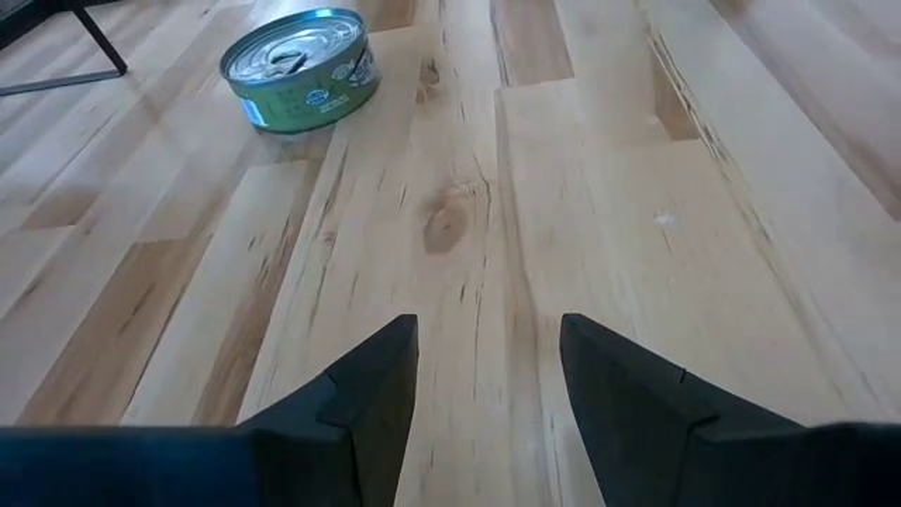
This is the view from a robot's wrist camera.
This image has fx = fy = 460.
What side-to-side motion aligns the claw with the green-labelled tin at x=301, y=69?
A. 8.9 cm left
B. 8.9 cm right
A.
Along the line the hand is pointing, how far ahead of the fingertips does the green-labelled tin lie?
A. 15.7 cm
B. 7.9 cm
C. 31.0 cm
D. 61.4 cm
A.
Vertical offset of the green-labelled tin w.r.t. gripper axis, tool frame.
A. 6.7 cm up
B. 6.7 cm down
A.
